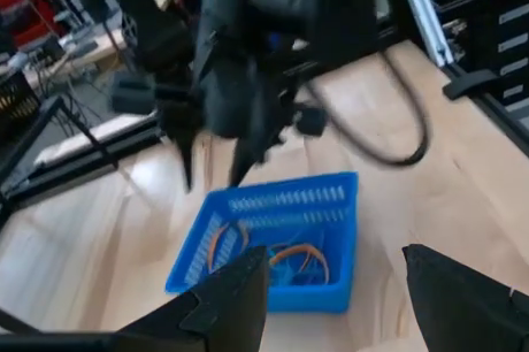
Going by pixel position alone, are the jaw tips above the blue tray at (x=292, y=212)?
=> No.
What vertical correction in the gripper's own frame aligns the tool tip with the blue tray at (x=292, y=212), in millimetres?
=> 77 millimeters down.
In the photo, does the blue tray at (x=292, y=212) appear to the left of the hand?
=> Yes
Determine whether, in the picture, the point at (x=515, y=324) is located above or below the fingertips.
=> Below.
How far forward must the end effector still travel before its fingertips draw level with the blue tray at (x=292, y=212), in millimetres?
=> 232 millimeters.
